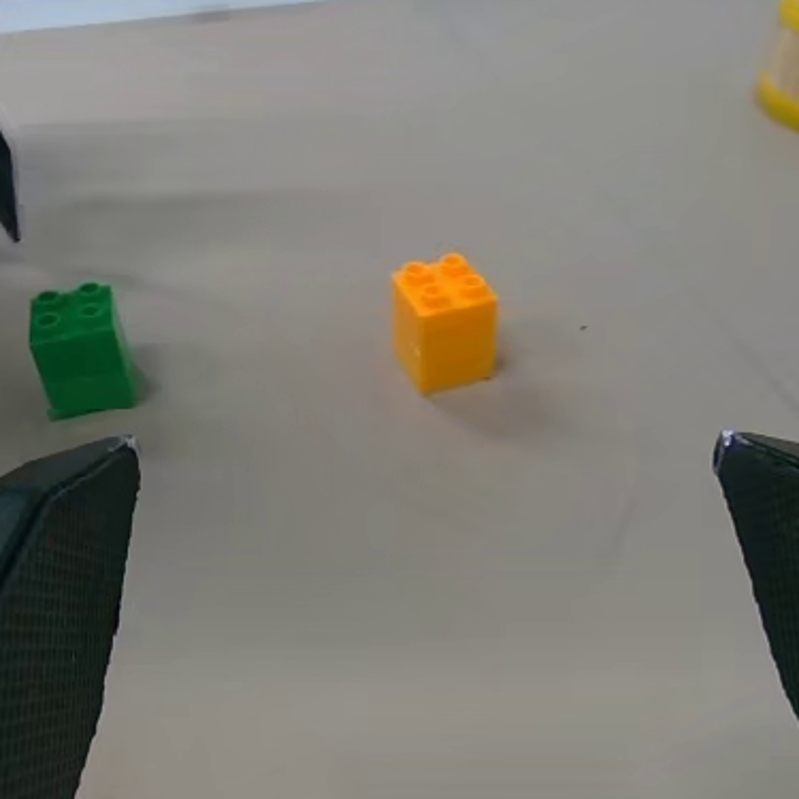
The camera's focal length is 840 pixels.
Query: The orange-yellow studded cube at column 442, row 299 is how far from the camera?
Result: 27.5 cm
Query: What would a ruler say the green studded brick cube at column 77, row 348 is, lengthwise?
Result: 4.4 cm
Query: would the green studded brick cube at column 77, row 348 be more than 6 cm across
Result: no
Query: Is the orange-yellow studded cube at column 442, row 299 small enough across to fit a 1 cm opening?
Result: no
